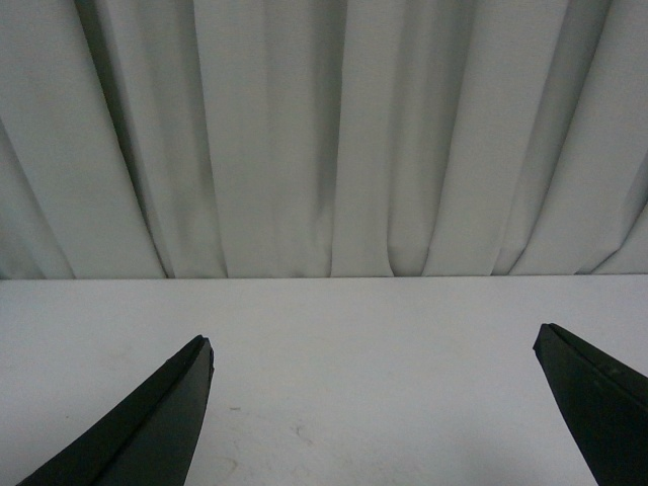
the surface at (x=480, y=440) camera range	35.3 cm
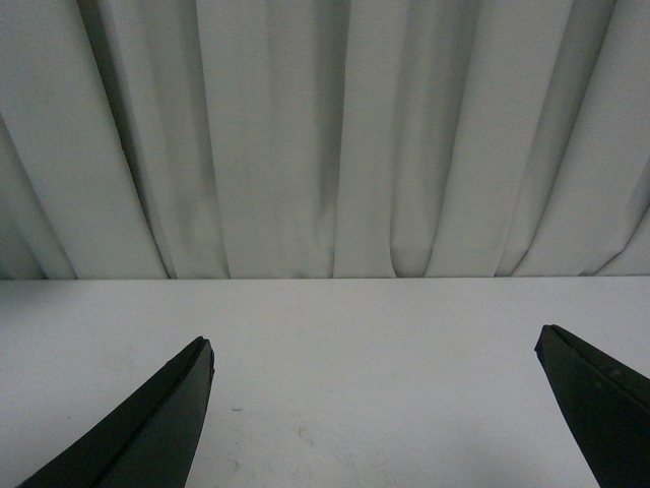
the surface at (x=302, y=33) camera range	38.2 cm
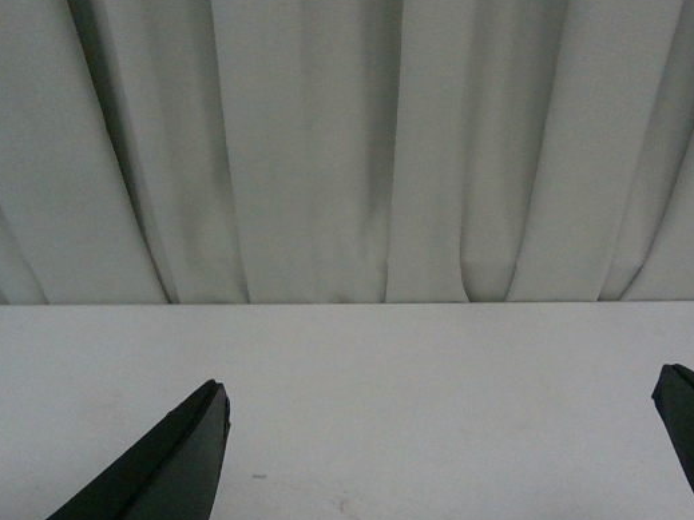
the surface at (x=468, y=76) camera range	41.0 cm
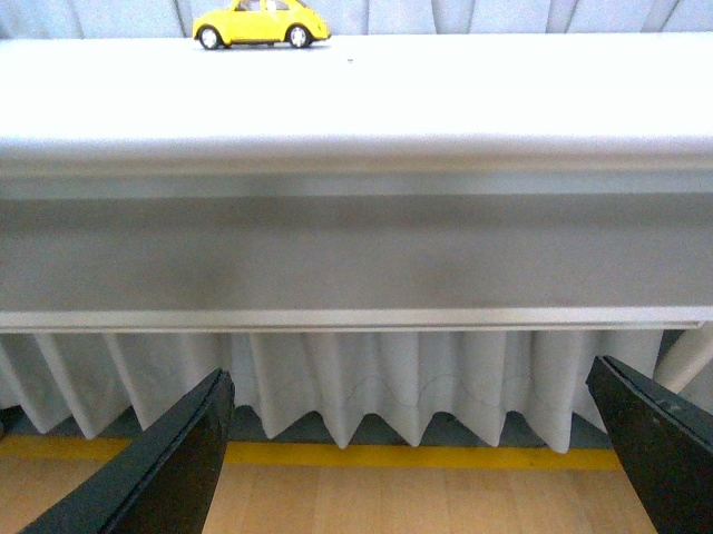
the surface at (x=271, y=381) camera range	82.5 cm
